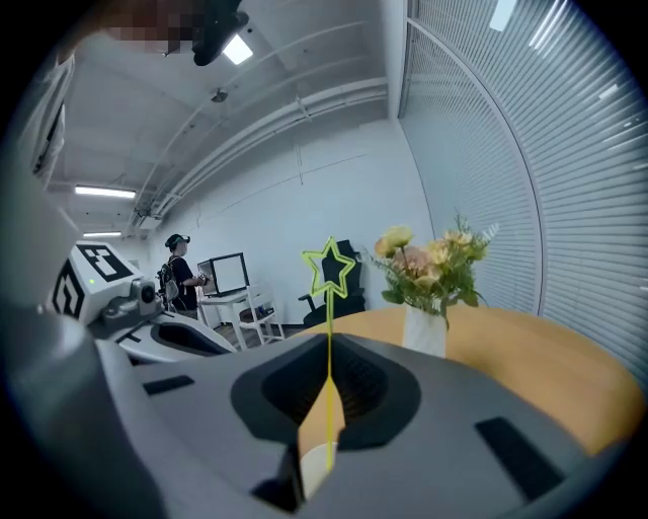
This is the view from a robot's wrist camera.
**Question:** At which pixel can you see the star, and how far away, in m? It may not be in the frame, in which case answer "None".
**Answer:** <329, 268>, 1.80 m

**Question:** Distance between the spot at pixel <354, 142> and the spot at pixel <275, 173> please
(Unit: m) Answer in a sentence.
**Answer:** It comes to 1.19 m.

